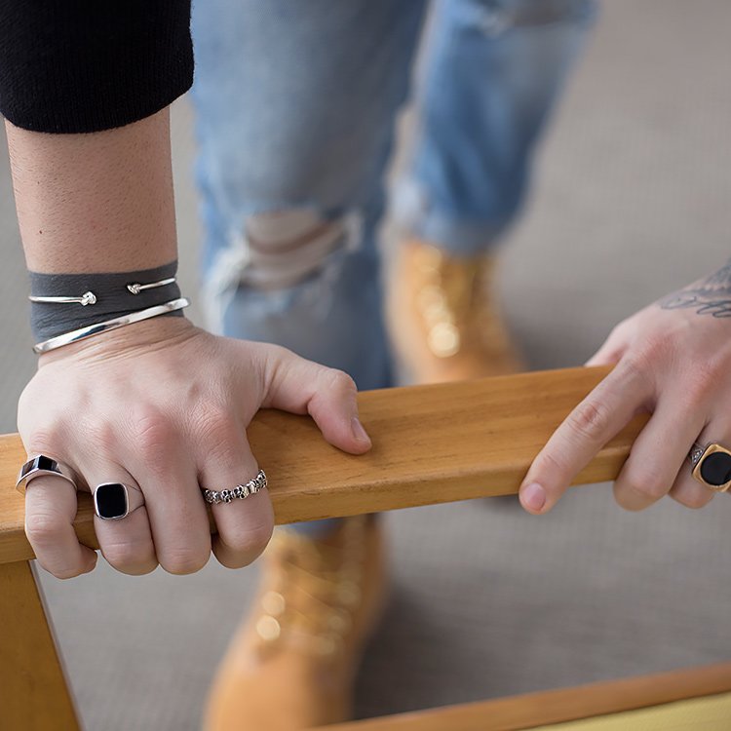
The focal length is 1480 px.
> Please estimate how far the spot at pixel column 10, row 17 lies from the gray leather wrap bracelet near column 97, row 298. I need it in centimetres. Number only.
11.8
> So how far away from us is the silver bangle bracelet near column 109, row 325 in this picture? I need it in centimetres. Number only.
60.0
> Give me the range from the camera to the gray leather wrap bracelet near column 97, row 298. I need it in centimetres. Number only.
60.5
